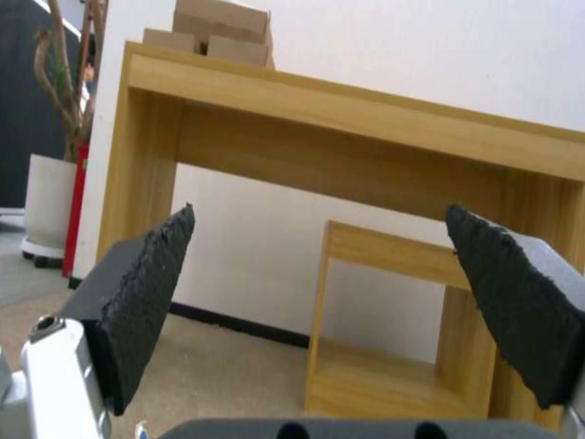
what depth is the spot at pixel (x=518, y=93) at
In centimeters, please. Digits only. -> 142
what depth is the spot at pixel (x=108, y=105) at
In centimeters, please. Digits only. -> 156
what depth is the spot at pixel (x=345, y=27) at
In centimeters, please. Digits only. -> 148
